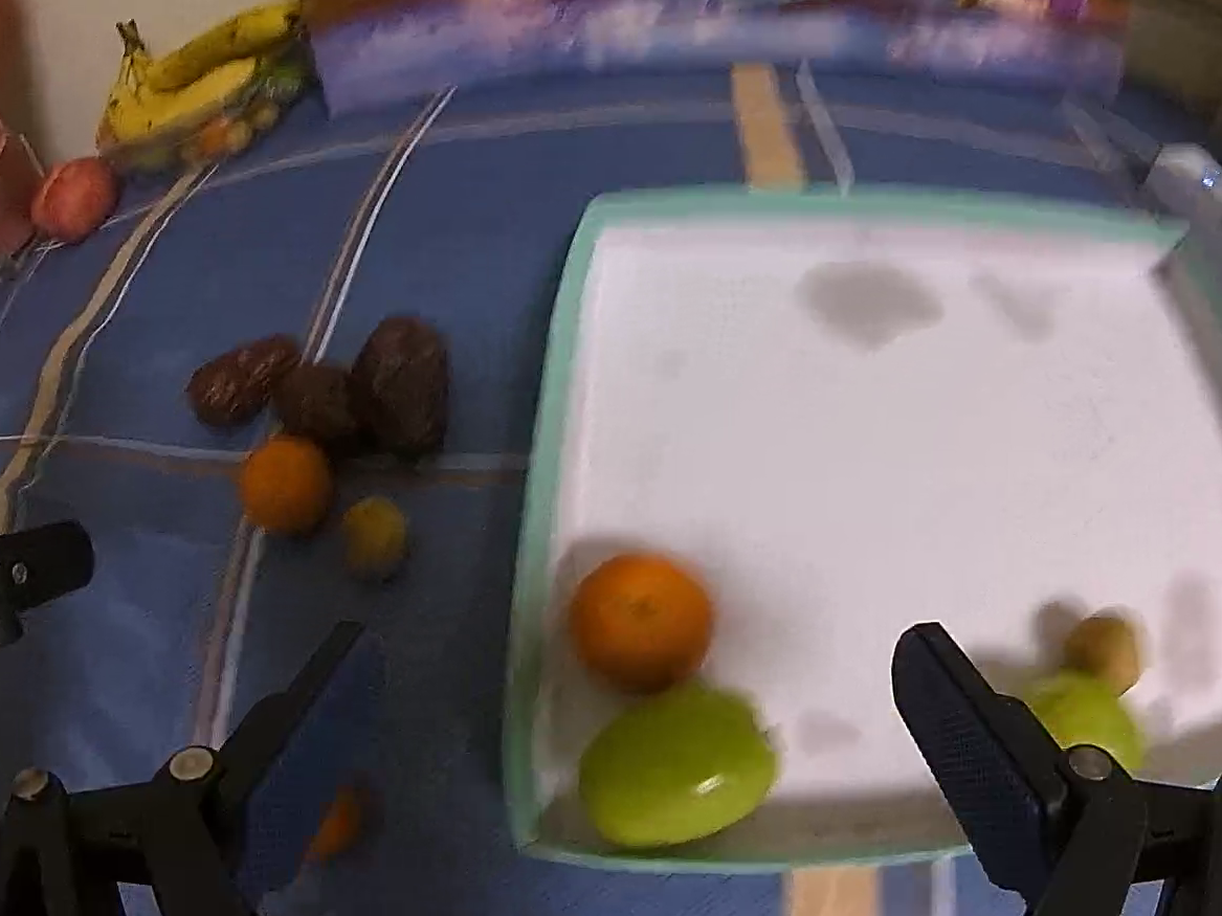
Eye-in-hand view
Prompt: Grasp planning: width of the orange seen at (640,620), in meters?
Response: 0.038

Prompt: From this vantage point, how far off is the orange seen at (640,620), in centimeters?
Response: 15.7

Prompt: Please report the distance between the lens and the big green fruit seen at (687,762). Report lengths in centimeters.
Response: 13.4

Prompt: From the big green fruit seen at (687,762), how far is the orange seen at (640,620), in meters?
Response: 0.038

